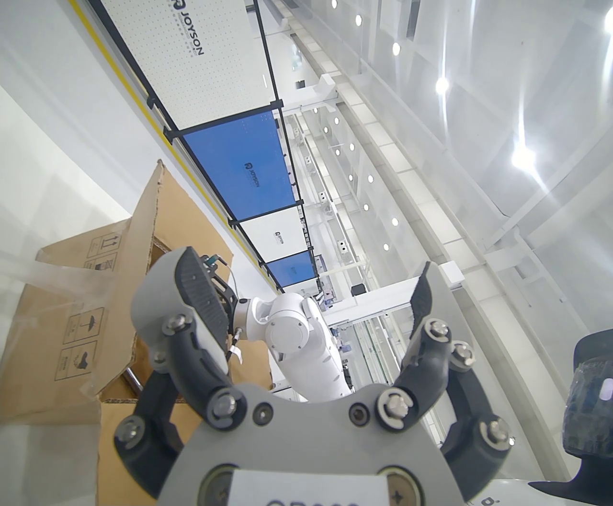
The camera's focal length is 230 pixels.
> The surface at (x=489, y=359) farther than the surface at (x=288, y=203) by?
Approx. 1.06 m
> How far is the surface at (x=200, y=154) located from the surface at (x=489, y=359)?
Approx. 6.04 m
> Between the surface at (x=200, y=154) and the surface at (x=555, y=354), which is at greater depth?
The surface at (x=555, y=354)
